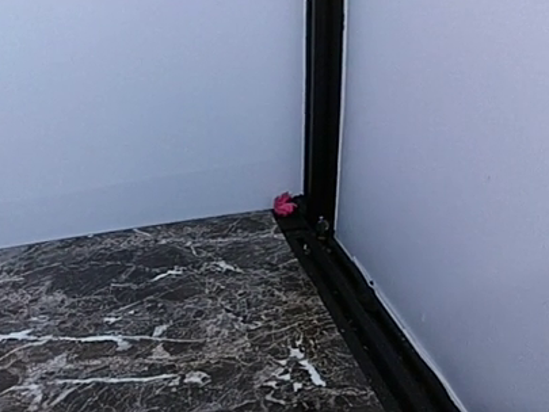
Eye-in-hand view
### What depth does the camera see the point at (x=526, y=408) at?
about 23.2cm

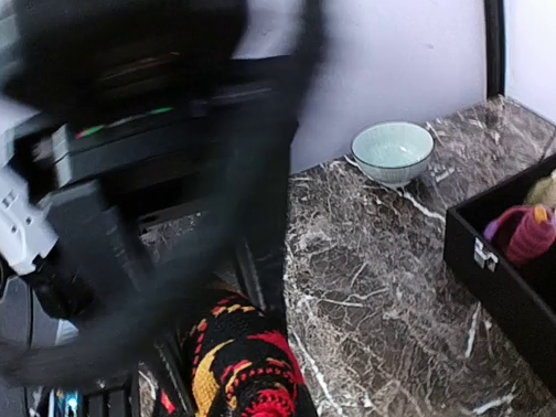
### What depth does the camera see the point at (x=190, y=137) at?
about 10.4cm

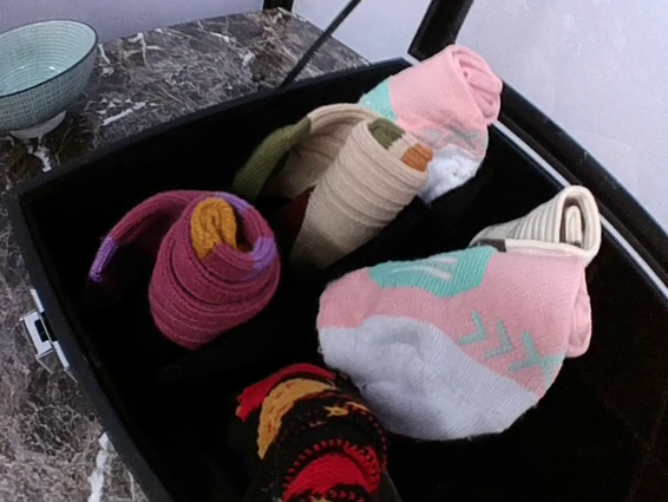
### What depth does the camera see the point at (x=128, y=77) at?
about 28.9cm

